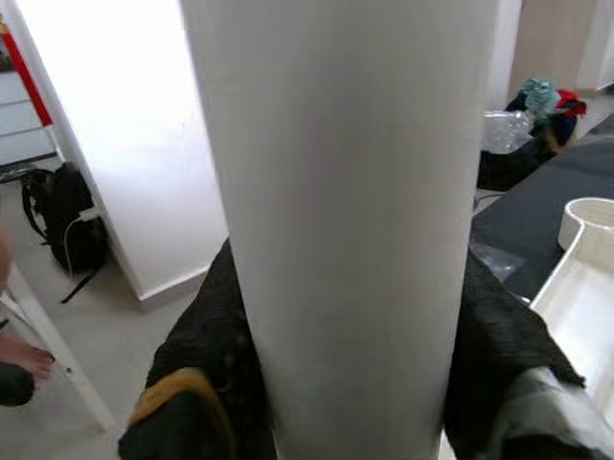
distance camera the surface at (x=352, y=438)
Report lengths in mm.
61
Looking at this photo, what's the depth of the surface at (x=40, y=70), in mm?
1082
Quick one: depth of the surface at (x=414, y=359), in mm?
55
